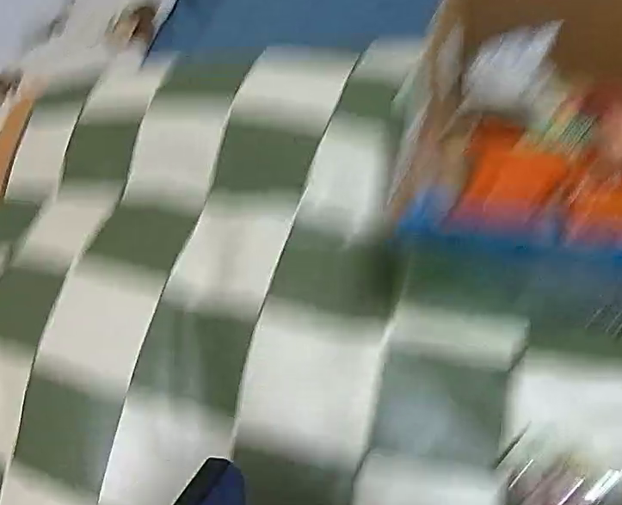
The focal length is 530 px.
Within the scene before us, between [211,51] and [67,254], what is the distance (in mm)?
847

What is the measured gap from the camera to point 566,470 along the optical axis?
24.7cm

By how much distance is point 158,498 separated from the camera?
284 millimetres

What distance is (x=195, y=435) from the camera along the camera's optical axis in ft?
0.983

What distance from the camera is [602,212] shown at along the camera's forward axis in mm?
293

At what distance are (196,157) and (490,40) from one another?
24.8cm

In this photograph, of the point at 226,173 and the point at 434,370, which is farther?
the point at 226,173

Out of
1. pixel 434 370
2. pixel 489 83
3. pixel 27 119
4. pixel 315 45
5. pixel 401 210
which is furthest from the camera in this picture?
pixel 315 45

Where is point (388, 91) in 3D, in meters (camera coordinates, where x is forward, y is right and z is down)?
(0.396, 0.055, -0.125)

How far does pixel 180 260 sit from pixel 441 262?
0.189 meters

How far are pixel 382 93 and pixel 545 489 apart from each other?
0.990 feet

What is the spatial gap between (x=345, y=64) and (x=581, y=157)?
0.206 metres

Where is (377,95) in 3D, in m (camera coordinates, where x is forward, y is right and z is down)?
(0.394, 0.047, -0.122)

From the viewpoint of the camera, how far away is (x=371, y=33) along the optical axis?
105.8 centimetres

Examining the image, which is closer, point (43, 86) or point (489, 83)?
point (489, 83)

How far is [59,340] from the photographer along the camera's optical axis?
13.22 inches

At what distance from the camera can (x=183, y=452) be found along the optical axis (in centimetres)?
29.6

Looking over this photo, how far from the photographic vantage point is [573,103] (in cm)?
33.7

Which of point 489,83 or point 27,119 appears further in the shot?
point 27,119

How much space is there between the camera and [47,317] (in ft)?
1.131

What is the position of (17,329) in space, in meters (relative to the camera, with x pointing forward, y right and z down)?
(0.343, -0.219, 0.047)

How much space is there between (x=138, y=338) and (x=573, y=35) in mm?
388

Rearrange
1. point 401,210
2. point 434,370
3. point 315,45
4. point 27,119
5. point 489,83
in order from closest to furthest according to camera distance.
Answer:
point 401,210 → point 434,370 → point 489,83 → point 27,119 → point 315,45
